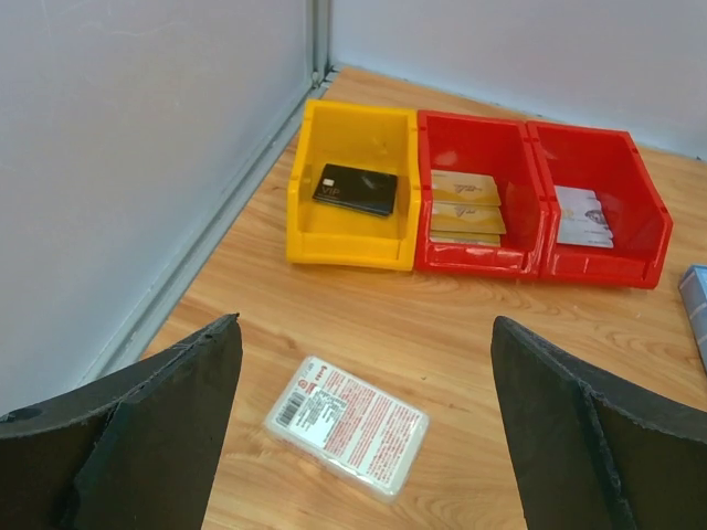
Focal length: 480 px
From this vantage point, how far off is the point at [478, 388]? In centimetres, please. From the lens, the point at [478, 388] is about 40.9 cm away.
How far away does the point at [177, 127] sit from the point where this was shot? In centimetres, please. The estimated depth of the point at [177, 127] from the camera is 45.9 cm.
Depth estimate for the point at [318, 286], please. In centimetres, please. From where the picture was taken, the point at [318, 286] is about 46.3 cm away.
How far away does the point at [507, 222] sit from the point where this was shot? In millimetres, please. The distance between the lens and the point at [507, 222] is 512 mm.
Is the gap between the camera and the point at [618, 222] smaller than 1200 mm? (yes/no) Yes
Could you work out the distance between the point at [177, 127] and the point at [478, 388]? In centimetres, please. The estimated distance from the point at [478, 388] to the point at [177, 127] is 36.7 cm.
